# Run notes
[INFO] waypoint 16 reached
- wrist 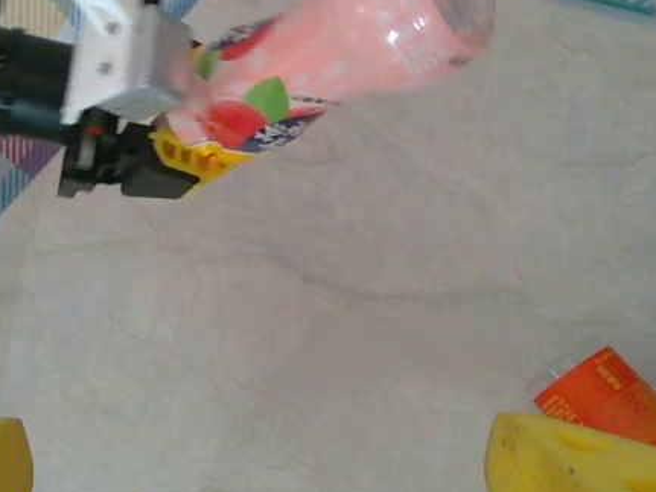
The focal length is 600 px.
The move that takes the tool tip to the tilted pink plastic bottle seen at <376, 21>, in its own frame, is 4.8cm right, 4.0cm up and 17.3cm forward.
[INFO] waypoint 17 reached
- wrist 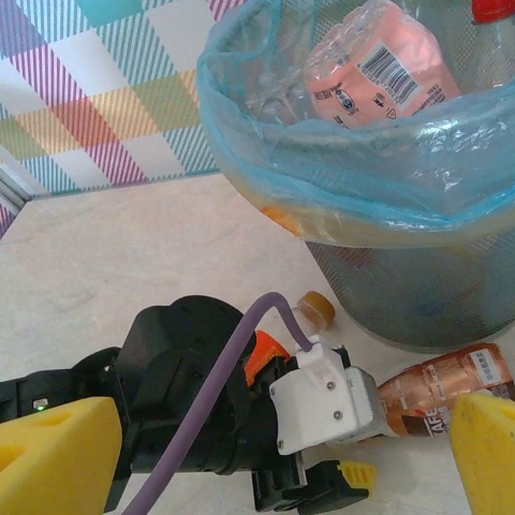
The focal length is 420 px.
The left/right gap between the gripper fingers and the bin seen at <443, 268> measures 11.0cm right.
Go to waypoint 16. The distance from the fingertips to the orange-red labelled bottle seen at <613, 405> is 32.5cm.
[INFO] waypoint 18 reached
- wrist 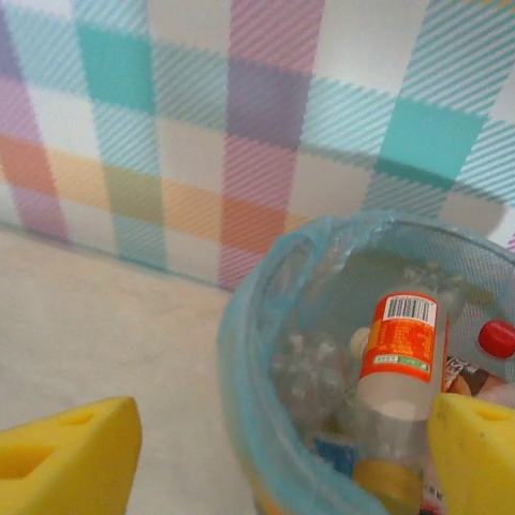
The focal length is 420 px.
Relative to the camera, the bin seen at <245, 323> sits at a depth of 26.5cm.
